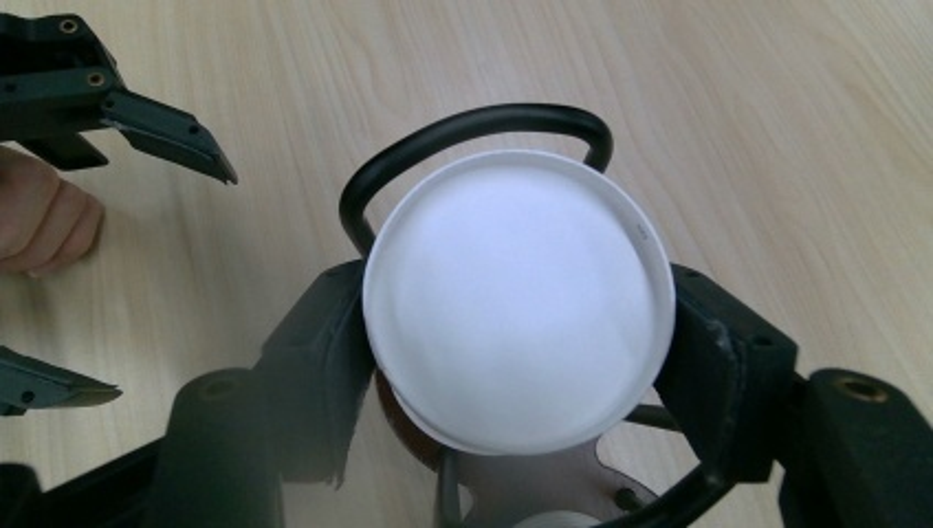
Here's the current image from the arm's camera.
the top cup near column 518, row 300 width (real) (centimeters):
5.2
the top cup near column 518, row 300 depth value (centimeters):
8.0
